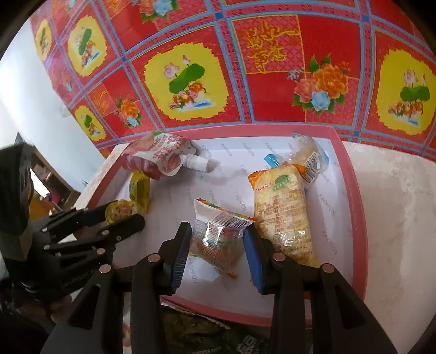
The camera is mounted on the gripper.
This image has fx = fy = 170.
proximity winner pixel <314, 148> vs pixel <192, 68>: pixel <314, 148>
Euclidean distance pixel <192, 68> to pixel <349, 270> (meters): 0.251
pixel <213, 86> to pixel <144, 189> dist (meters): 0.145
closer: pixel <213, 86> or pixel <223, 278>: pixel <223, 278>
pixel <102, 113> camera depth (meters): 0.260
farther item, pixel <349, 270> vs pixel <144, 189>: pixel <144, 189>
